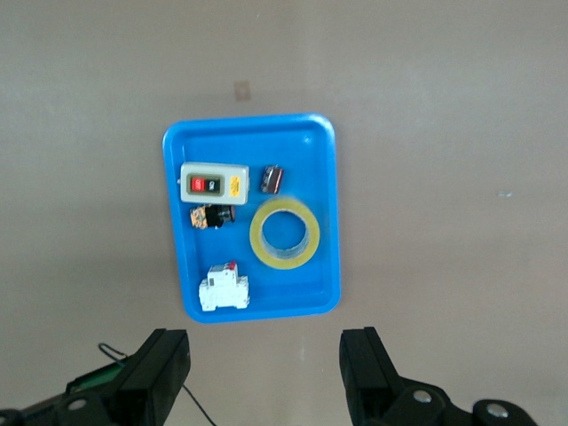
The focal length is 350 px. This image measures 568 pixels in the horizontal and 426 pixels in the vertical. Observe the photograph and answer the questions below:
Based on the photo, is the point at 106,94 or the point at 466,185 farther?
the point at 466,185

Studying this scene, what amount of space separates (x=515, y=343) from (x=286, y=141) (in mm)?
579

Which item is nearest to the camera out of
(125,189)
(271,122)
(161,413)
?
(161,413)

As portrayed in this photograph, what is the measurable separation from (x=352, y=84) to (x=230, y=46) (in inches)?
7.82

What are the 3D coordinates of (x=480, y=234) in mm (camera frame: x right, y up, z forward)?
(343, -32, 605)

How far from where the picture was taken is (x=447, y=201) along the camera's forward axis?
58.9 centimetres

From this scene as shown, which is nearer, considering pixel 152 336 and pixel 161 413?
pixel 161 413

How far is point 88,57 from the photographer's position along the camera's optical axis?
1.691 feet

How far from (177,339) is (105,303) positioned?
19.68 inches

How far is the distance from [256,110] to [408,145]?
25.7 centimetres

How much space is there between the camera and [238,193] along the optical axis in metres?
0.517

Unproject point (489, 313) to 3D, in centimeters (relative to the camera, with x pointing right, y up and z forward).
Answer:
(37.8, -18.1, 63.7)

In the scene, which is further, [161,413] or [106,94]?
[106,94]

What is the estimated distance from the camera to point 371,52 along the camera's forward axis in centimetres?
53.5

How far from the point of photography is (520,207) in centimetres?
59.8

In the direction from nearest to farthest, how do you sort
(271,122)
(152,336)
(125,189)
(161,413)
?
1. (161,413)
2. (152,336)
3. (271,122)
4. (125,189)

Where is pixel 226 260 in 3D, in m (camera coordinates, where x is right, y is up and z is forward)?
(-0.103, -0.075, 0.591)

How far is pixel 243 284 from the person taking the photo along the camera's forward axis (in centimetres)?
56.4

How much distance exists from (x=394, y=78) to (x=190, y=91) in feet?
1.059

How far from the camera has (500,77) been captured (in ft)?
1.813

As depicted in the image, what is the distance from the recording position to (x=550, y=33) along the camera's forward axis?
543 millimetres

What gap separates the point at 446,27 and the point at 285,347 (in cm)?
60.1

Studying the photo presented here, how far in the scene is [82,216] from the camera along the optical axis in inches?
22.16
